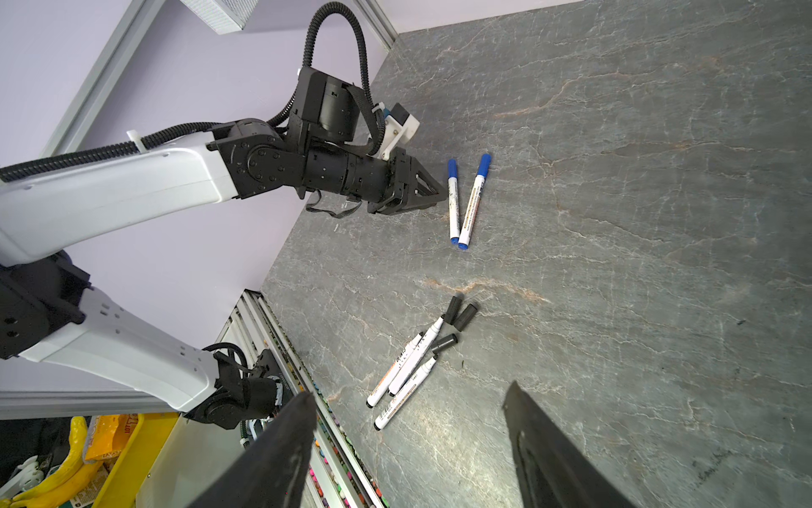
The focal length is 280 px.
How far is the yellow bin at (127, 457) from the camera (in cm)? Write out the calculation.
Real size ~ 7.7 cm
Edges: (120, 453), (150, 468)
Size in the image = sqrt((150 - 120)**2 + (468 - 453)**2) = 34 px
Depth = focal length * real size / size in the image = 280 * 7.7 / 34 = 63.4 cm
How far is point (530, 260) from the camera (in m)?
0.34
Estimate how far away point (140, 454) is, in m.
0.68
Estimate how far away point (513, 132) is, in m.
0.42
